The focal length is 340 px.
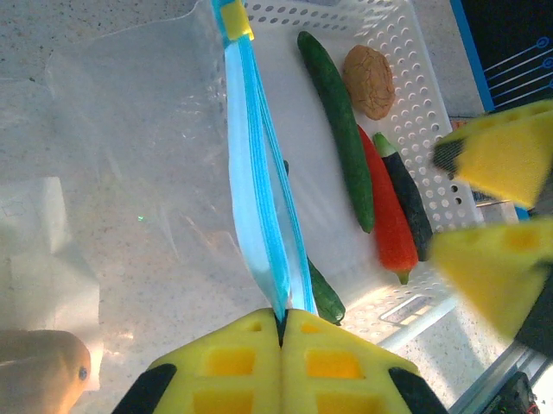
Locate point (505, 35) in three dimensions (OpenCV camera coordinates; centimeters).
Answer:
(42.3, -31.6, 61.6)

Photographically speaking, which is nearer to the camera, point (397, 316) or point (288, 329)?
point (288, 329)

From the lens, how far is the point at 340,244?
14.41 inches

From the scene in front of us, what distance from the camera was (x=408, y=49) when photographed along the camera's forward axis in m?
0.392

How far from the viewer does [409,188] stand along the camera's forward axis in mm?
404

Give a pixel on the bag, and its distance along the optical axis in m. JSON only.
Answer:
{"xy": [130, 155], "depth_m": 0.270}

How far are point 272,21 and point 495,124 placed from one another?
0.260m

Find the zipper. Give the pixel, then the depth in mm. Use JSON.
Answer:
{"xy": [255, 190], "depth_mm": 97}

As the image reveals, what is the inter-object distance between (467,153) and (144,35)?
0.905 ft

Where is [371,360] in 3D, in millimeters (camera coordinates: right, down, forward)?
(19, 30, 65)

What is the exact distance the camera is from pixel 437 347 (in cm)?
42.3

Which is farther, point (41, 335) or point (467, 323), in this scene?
point (467, 323)

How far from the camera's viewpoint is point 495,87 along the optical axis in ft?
2.109

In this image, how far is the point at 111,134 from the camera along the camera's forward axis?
0.265 m

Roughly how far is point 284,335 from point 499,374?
563mm

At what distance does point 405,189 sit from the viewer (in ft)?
1.325

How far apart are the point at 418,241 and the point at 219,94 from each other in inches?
11.04

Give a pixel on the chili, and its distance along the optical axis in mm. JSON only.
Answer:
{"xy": [389, 224], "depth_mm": 373}

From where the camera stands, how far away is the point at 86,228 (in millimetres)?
244

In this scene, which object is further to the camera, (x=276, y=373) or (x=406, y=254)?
(x=406, y=254)
